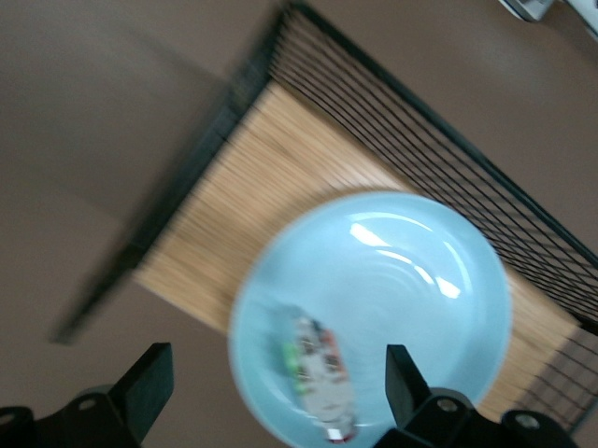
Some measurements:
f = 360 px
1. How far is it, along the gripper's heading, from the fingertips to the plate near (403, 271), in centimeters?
It's 7.7 cm.
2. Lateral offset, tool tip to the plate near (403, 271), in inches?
Something like 3.0 in right.
